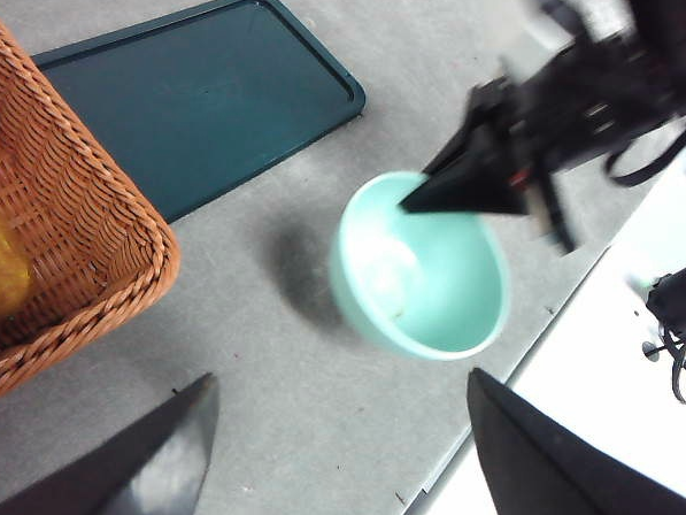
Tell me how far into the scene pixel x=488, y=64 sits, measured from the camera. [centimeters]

Maybe 60.8 cm.

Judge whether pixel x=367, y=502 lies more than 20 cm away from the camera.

yes

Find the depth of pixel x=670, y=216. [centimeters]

Pixel x=670, y=216 sits about 59.2 cm away.

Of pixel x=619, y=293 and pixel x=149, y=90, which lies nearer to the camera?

The closer one is pixel x=149, y=90.

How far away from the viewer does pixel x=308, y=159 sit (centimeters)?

It's roughly 44.5 cm from the lens.

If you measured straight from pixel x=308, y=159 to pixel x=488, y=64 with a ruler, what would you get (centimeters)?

My estimate is 29.2 cm.

